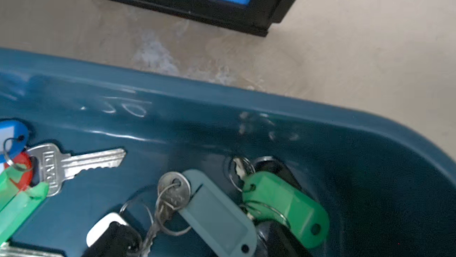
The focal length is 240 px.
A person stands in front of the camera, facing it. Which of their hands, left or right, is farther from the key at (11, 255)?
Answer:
left
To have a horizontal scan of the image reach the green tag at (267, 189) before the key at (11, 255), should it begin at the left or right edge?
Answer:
right
